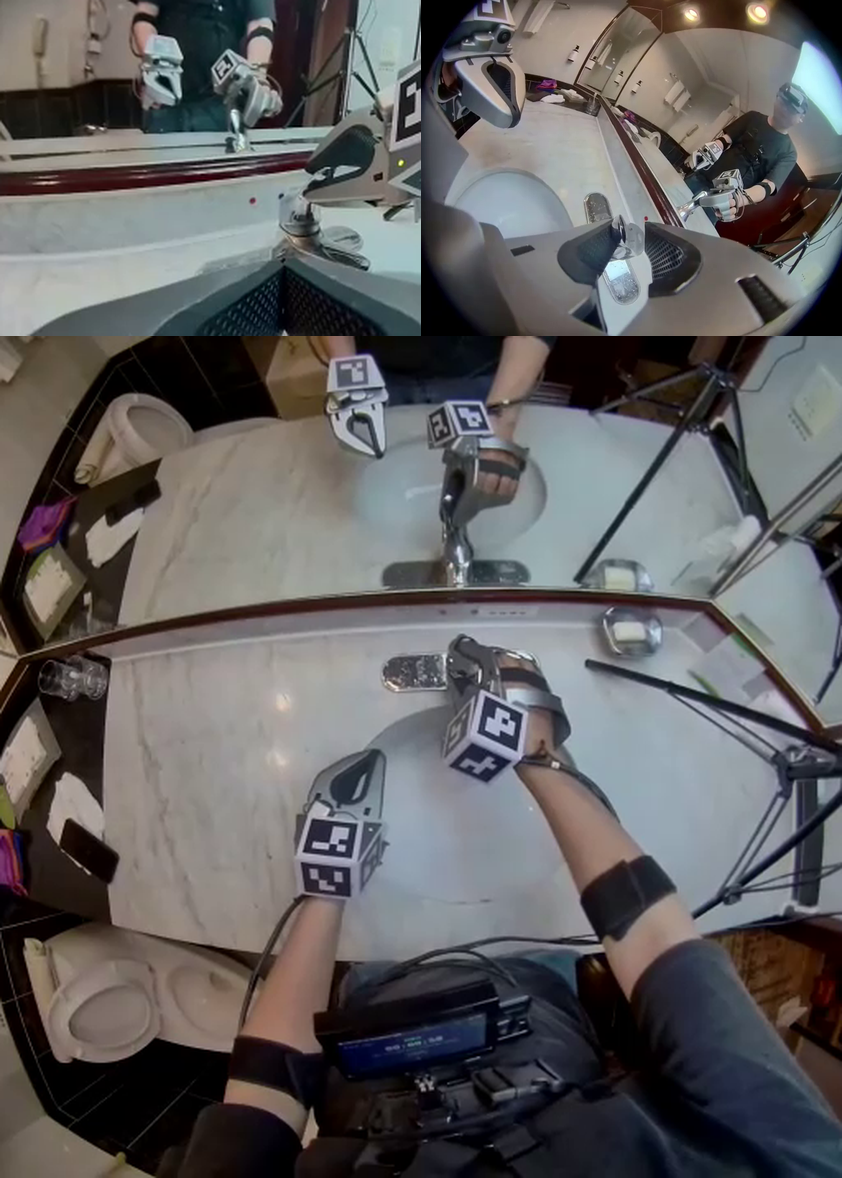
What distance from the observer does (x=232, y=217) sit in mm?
388

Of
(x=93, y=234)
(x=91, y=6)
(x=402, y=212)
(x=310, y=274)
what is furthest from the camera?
(x=91, y=6)

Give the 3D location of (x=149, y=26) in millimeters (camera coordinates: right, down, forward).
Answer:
(-220, -448, 719)

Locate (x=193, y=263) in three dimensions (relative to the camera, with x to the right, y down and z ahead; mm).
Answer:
(-27, 134, 340)

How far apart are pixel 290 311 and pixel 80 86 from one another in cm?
201.0

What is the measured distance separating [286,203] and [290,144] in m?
0.548

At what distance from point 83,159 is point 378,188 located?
709 mm

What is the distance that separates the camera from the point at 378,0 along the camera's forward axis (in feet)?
2.318

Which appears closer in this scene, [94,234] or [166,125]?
[94,234]

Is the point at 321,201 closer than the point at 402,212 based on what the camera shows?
Yes

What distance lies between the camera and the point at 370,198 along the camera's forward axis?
163 millimetres

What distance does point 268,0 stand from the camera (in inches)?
30.37

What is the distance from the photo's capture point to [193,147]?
779 millimetres

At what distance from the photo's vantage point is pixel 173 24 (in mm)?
763

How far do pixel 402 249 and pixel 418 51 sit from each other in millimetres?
794

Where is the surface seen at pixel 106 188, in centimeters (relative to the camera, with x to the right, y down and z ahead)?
(-13.7, 2.8, 32.1)

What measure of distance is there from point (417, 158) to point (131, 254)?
36.7cm

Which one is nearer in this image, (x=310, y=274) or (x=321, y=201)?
(x=310, y=274)

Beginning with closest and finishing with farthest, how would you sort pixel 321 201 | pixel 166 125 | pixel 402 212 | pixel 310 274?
pixel 310 274
pixel 321 201
pixel 402 212
pixel 166 125

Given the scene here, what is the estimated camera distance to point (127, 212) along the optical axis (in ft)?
1.123

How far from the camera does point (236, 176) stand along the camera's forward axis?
35.5cm

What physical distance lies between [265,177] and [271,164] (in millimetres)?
23

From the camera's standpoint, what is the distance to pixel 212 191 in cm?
36.1
